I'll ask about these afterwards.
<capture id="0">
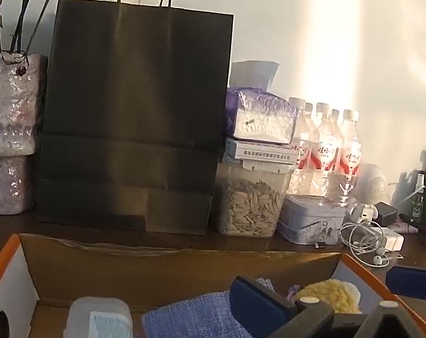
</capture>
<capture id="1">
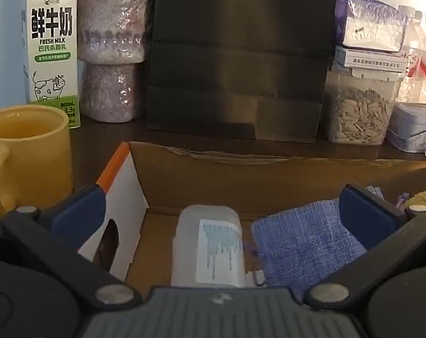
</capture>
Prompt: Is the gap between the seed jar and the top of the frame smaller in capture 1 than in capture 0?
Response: yes

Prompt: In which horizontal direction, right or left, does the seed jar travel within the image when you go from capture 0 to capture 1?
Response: right

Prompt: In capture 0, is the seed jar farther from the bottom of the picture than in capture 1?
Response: no

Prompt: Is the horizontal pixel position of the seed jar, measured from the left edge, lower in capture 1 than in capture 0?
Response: no

